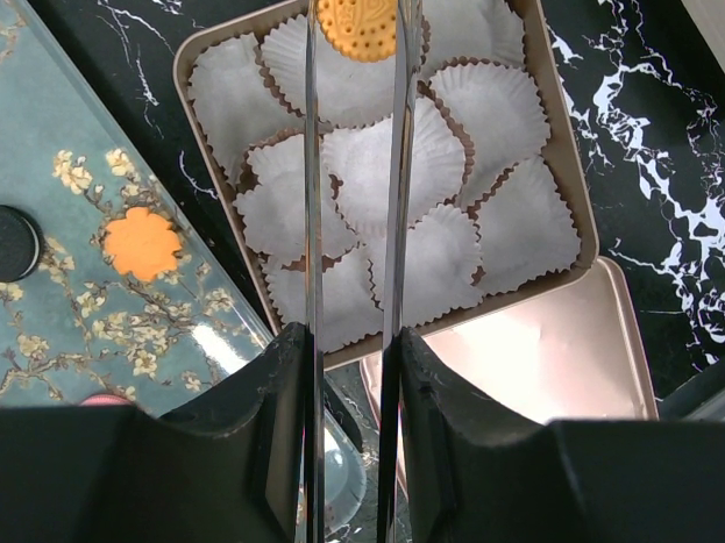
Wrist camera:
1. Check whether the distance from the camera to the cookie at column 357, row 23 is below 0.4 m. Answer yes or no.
Yes.
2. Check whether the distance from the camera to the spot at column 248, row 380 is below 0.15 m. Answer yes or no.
Yes.
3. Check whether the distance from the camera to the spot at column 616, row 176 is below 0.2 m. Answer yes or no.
No.
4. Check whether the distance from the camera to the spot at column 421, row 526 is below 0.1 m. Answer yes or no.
Yes.
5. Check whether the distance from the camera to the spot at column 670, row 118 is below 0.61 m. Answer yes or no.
Yes.
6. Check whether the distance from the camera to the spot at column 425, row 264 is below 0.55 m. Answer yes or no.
Yes.
